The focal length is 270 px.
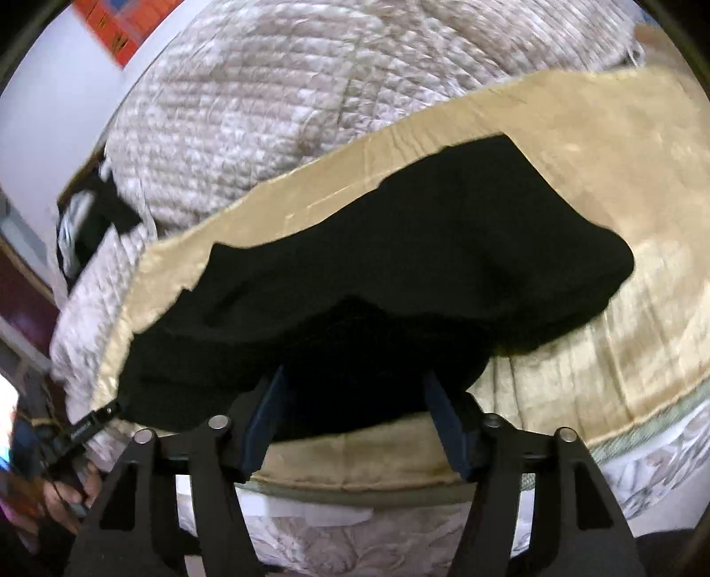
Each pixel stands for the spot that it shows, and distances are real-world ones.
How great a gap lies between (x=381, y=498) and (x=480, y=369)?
80 millimetres

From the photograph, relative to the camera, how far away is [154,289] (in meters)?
0.454

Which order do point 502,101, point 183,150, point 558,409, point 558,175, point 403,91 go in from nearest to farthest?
1. point 558,409
2. point 558,175
3. point 502,101
4. point 403,91
5. point 183,150

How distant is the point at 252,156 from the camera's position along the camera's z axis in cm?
46.4

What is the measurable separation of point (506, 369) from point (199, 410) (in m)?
0.211

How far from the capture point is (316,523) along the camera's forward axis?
117 mm

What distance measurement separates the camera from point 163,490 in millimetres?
49

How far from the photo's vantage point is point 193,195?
52.1 centimetres

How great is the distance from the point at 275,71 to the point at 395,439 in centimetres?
54.9

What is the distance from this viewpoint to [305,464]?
0.132 metres

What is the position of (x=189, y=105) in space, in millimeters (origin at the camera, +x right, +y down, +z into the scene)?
(-350, -412, 396)

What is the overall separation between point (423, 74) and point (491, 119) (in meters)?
0.220

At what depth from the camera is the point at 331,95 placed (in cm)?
37.0

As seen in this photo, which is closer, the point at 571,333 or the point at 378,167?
the point at 571,333

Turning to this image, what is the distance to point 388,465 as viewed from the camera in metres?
0.114

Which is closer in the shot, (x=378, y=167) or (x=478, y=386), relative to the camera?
(x=478, y=386)

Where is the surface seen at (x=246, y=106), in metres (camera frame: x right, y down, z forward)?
(-0.207, -0.373, 0.407)
